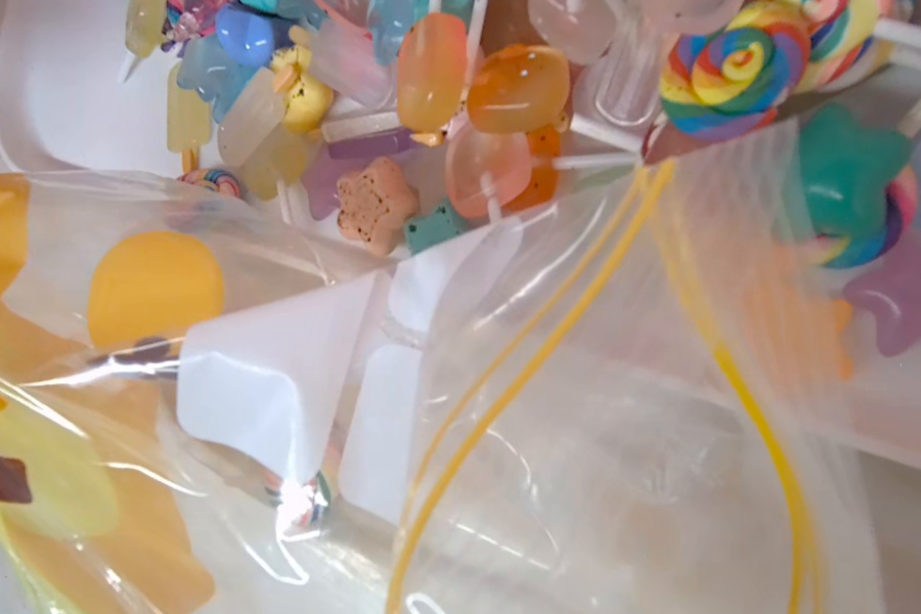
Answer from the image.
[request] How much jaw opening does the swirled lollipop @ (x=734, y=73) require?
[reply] 1.8 centimeters.
